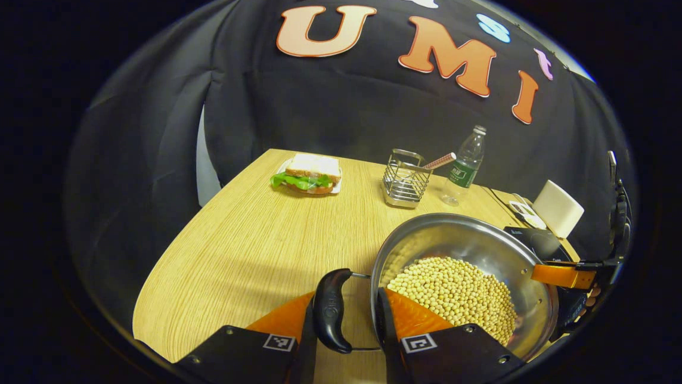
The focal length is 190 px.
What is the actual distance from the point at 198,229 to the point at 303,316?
0.746 feet

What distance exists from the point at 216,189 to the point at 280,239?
2.342 feet

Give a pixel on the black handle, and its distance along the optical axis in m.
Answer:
(330, 309), 0.097 m

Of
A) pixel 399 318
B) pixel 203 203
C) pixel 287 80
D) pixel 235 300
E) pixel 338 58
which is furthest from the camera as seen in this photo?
pixel 203 203

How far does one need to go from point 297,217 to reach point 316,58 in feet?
1.969

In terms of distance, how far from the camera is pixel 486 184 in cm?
69.7

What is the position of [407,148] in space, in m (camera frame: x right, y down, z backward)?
(0.242, -0.185, -0.654)

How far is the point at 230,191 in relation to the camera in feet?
1.056

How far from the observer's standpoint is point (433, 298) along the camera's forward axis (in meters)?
0.161

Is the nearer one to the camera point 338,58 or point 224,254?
point 224,254

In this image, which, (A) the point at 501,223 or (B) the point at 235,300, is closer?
(B) the point at 235,300

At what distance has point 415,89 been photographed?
0.521 metres

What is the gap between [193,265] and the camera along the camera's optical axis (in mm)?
165

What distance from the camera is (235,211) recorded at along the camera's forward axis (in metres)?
0.277

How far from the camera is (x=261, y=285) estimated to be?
17.4 cm

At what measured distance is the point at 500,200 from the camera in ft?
1.677

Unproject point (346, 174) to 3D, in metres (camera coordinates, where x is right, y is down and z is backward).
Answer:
(0.014, -0.051, -0.481)

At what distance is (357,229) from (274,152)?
400 millimetres
